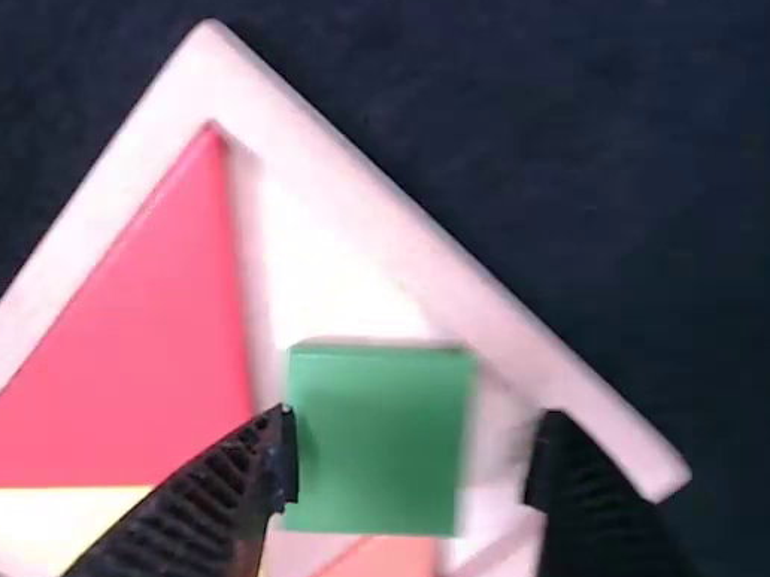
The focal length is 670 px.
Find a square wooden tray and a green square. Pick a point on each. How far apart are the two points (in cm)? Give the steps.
Square wooden tray: at (329, 157), depth ~ 11.3 cm
Green square: at (378, 436), depth ~ 12.9 cm
Difference in the image plane ~ 5.0 cm
Depth difference = 12.9 - 11.3 = 1.6 cm
Straight-line distance = sqrt(difference in the image plane**2 + depth difference**2) = sqrt(5.0**2 + 1.6**2) = 5.2 cm
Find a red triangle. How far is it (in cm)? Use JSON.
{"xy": [121, 333], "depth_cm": 12.8}
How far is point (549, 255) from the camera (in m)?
0.126
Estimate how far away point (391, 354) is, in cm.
12.6
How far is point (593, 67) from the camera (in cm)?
11.4
